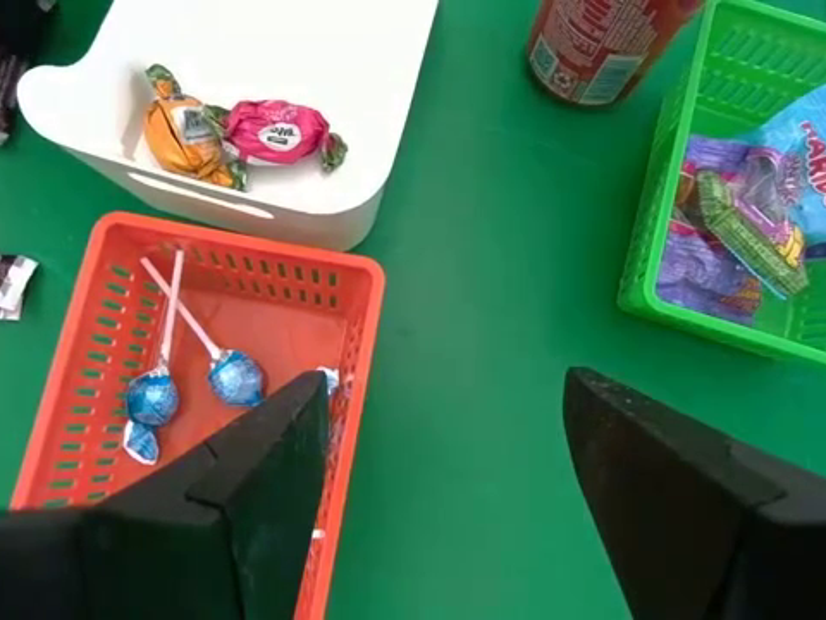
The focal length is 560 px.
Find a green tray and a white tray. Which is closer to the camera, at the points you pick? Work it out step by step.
Green tray: at (804, 190), depth ≈ 24.5 cm
White tray: at (271, 69), depth ≈ 28.6 cm
Comparison: 24.5 < 28.6
Closer: green tray
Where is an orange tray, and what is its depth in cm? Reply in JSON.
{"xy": [98, 372], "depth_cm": 22.6}
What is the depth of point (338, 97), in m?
0.28
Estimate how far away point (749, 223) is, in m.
0.23
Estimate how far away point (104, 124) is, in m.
0.24
